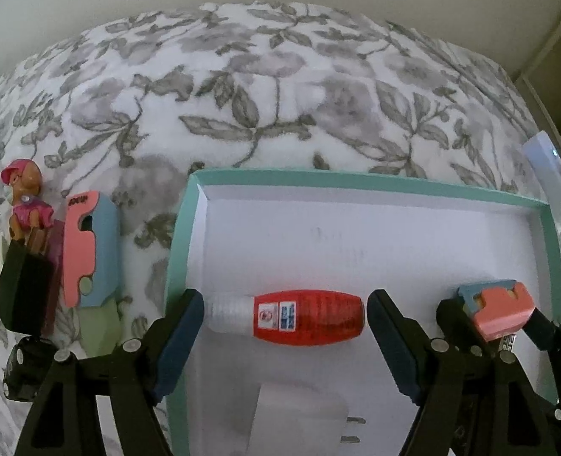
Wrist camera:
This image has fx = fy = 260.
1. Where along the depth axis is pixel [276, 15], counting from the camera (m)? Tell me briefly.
The estimated depth of pixel [276, 15] from the camera is 0.23 m.
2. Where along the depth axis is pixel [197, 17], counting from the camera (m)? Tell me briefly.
The estimated depth of pixel [197, 17] from the camera is 0.22 m.
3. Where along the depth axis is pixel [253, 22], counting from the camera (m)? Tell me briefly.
The estimated depth of pixel [253, 22] from the camera is 0.22 m.
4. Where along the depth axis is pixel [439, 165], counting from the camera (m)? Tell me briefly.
The estimated depth of pixel [439, 165] from the camera is 0.17 m.
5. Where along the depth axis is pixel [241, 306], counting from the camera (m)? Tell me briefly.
The estimated depth of pixel [241, 306] from the camera is 0.12 m.
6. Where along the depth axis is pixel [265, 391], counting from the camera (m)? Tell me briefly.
The estimated depth of pixel [265, 391] from the camera is 0.10 m.
